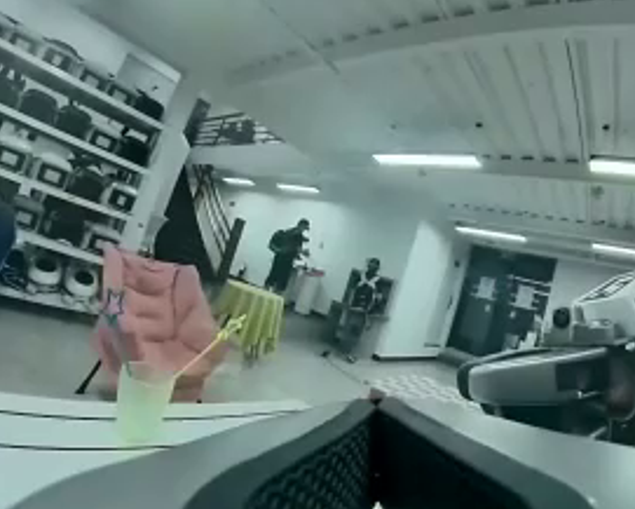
estimated depth of the point at [324, 125]: 4.43 meters.
estimated depth of the small cup at [146, 404]: 0.46 meters.
estimated depth of the point at [474, 219]: 5.07 meters.
estimated depth of the point at [408, 130]: 3.76 meters.
estimated depth of the point at [425, 99]: 3.05 meters.
estimated depth of the point at [465, 294]: 5.24 meters.
